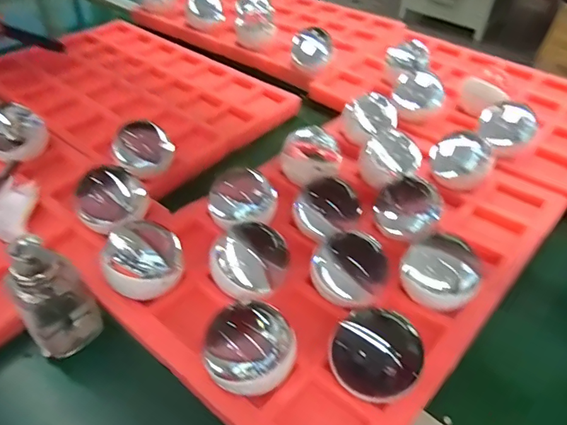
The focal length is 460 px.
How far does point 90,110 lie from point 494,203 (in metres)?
0.634

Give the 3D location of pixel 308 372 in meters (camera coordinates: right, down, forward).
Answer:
(0.022, 0.144, 0.396)

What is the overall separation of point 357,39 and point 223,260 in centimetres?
70.3

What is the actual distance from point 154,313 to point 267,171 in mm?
268

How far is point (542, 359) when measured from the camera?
586 mm

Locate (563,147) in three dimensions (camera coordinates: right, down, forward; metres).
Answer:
(0.401, -0.090, 0.678)

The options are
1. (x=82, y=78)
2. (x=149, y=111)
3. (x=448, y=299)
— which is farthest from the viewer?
(x=82, y=78)

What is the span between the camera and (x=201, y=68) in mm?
846

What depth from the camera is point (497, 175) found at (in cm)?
63.9

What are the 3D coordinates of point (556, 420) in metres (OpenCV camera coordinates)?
(0.339, 0.260, 0.555)

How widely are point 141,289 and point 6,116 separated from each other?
0.312 m

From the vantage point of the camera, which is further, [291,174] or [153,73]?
[153,73]

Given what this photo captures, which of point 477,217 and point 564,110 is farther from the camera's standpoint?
point 564,110

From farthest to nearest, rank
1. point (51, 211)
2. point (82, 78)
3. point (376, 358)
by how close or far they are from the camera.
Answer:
point (82, 78) > point (51, 211) > point (376, 358)

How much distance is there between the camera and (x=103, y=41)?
3.075 feet

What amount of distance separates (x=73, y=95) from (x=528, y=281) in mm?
775

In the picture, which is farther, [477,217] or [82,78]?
[82,78]

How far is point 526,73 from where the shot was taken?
2.841ft

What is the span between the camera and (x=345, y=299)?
0.428 meters

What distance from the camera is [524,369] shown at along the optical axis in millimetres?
595

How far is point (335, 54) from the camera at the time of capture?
0.830 metres

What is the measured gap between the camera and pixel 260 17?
894 millimetres

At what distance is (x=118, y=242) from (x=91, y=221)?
0.228 feet
